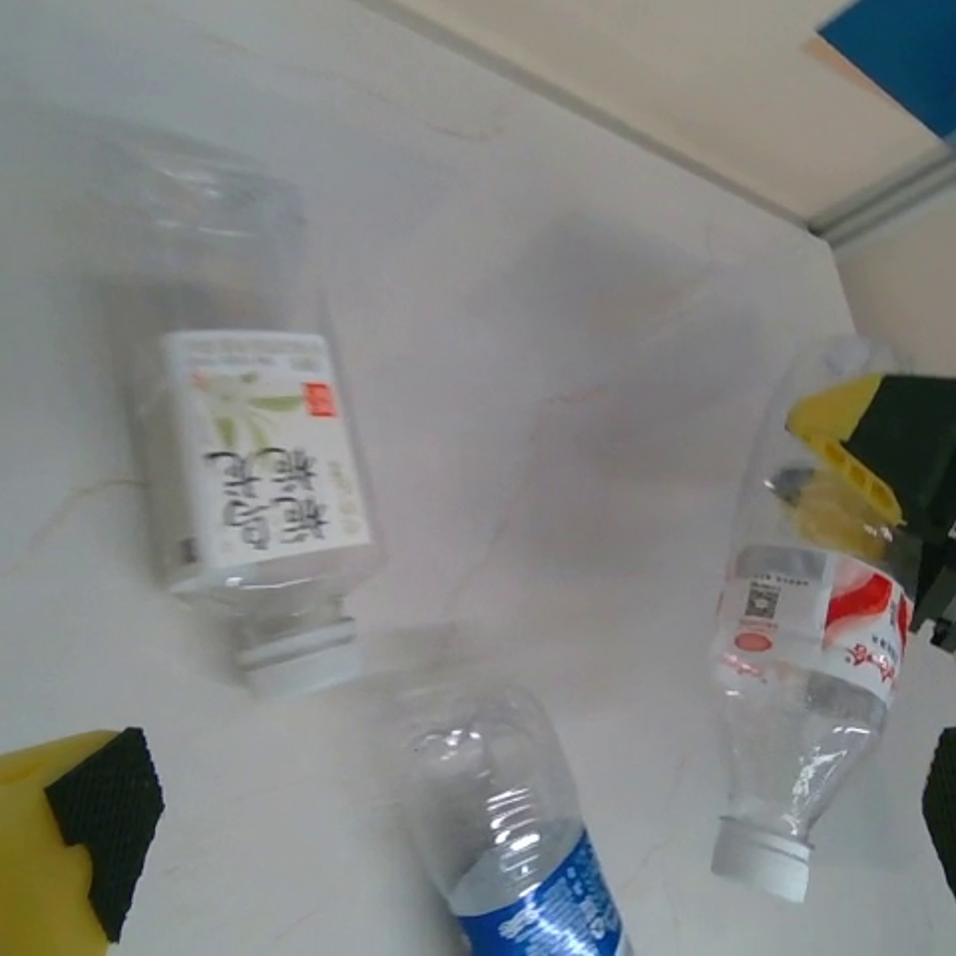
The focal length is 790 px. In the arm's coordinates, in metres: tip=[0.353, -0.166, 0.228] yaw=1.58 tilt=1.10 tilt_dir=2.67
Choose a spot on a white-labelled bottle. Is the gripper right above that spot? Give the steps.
White-labelled bottle: at (263, 516)
Going straight down, the gripper lands at: (76, 826)
Offset right in the picture ≈ 0.024 m
Offset up in the picture ≈ 0.093 m
Picture right, in the arm's axes = (cos(yaw), sin(yaw)) = (cos(1.58), sin(1.58)) = (-0.009, 1.000)
Picture up, in the arm's axes = (-sin(yaw), cos(yaw)) = (-1.000, -0.009)
Move = offset right × picture right + offset up × picture up = 0.024 × (-0.009, 1.000) + 0.093 × (-1.000, -0.009) = (-0.093, 0.023) m
Target = tip + move = (0.353, -0.166) + (-0.093, 0.023) = (0.260, -0.143) m
Distance to move = √((-0.093)² + 0.023²) = 0.096 m
Lined up (within 0.02 m)? 0.096 ≥ 0.02, so no
